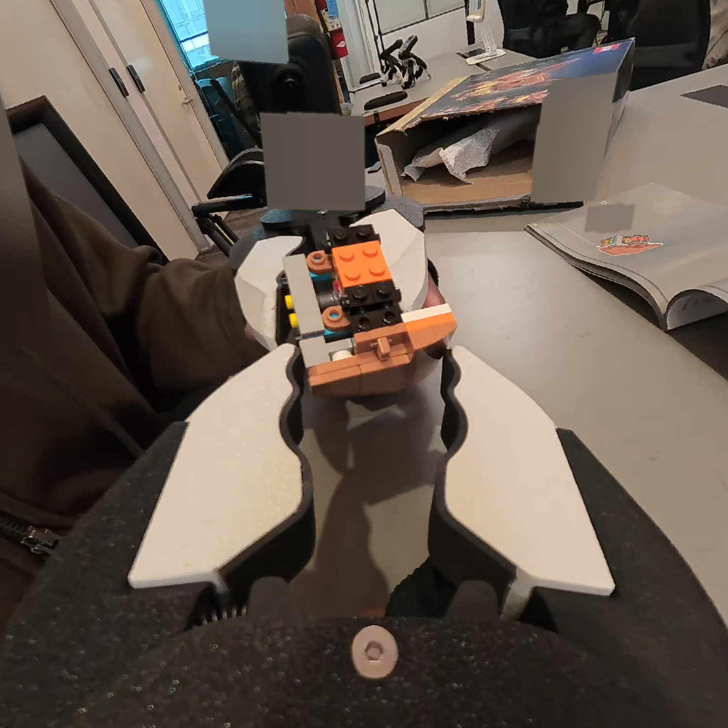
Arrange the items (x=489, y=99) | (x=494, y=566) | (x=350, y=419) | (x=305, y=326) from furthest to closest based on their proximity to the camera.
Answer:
(x=489, y=99)
(x=350, y=419)
(x=305, y=326)
(x=494, y=566)

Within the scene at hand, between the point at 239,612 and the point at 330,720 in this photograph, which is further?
the point at 239,612

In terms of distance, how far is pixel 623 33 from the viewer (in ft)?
6.176

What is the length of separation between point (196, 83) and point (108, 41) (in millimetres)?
1169

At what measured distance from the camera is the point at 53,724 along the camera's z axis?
46 millimetres

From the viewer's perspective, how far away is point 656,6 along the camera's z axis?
5.458 feet

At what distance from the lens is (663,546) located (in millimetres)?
65

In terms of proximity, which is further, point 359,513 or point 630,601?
point 359,513

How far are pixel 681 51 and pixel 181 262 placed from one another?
2.370m

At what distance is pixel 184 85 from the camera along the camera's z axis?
11.684 ft

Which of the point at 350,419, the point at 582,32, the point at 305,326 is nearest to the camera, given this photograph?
the point at 305,326

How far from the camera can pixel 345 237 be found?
5.27 inches

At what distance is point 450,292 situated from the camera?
13.53 inches

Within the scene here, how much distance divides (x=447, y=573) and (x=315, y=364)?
0.229 ft

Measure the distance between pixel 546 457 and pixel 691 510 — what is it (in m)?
0.140

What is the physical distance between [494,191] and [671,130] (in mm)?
218

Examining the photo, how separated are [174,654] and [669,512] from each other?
20.0cm

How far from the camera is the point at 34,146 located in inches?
22.78

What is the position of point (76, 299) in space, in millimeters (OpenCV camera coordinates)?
(-194, -43, 277)

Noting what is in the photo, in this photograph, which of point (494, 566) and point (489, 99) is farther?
point (489, 99)

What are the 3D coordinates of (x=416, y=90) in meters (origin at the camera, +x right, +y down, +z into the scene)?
(0.229, -1.162, 1.729)

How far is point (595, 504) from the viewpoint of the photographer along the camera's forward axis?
73 millimetres

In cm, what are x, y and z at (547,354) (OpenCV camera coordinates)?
(12.1, -0.6, 25.8)
